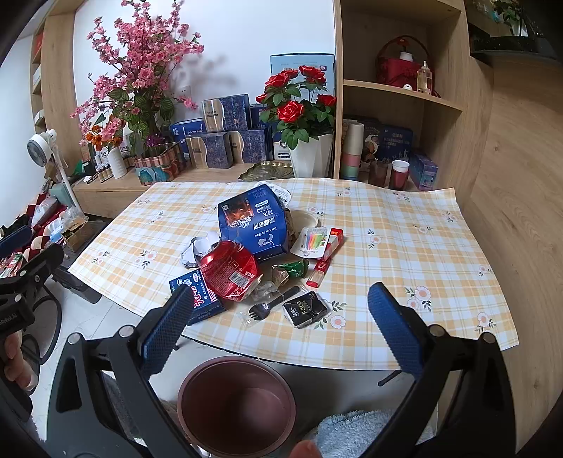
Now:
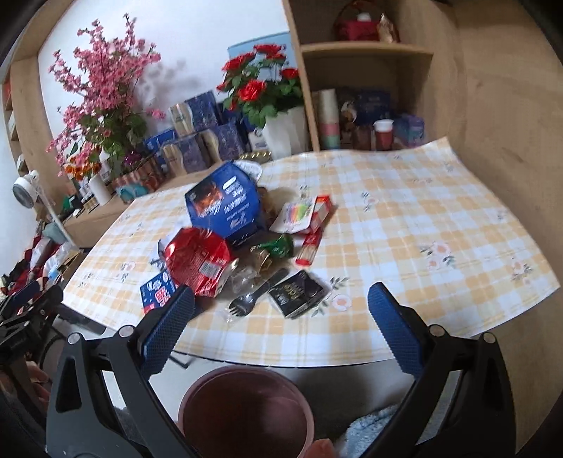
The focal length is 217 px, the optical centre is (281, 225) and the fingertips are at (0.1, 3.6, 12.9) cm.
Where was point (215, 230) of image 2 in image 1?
[245, 245]
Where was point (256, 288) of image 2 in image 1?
[273, 299]
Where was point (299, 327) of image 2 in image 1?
[303, 336]
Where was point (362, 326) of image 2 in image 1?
[350, 342]
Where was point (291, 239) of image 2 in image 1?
[306, 264]
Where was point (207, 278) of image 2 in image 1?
[236, 286]
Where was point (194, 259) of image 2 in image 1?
[226, 268]
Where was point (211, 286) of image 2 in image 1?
[239, 293]
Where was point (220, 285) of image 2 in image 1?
[246, 294]
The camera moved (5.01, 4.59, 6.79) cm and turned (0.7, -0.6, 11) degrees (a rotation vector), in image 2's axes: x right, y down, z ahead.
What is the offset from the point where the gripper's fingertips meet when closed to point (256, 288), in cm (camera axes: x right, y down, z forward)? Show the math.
In image 1: (273, 299)
Lens distortion: small
Without the rotation = (273, 299) rotated by (-0.7, 0.6, -11) degrees = (290, 302)
Parallax in x = 290 - 256 = 34 px
Pixels from centre = 290 - 281 = 9 px
Depth = (focal length * move right - pixels from centre * move ahead) / parallax = (217 * 5.01 - 9 * 6.79) / 34 = (1087.17 - 61.11) / 34 = 1026.06 / 34 = 30.2 cm
Right of the camera ≈ -3.6 cm
Down from the camera ≈ 9.0 cm
From the fingertips = (right, down, depth) - fingertips = (-3.6, 9.0, 30.2) - (0.1, 3.6, 12.9) = (-3.7, 5.4, 17.3) cm
If I closed now, would that point be between the fingertips? no
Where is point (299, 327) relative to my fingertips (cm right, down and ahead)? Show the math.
In image 1: (303, 336)
Lens distortion: too large to triangulate
Depth by eye ≈ 24.7 cm
Right of the camera ≈ 2.1 cm
Down from the camera ≈ 12.6 cm
From the fingertips = (right, down, depth) - fingertips = (2.1, 12.6, 24.7) - (0.1, 3.6, 12.9) = (2.0, 9.0, 11.8) cm
If I closed now, would that point be between the fingertips? no
